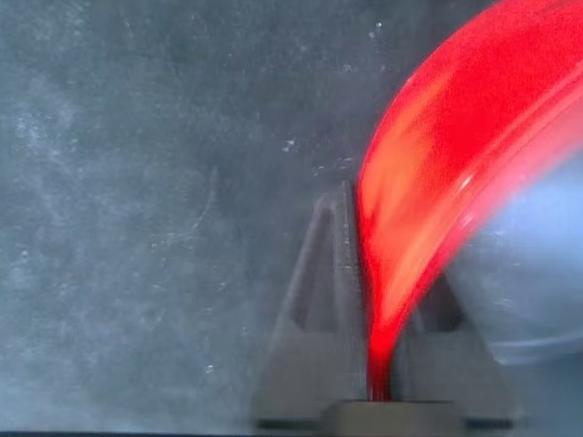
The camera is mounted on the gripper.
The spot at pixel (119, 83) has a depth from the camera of 11.7 cm.
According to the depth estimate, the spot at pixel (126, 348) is 16.5 cm from the camera.
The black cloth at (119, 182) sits 13.1 cm from the camera.
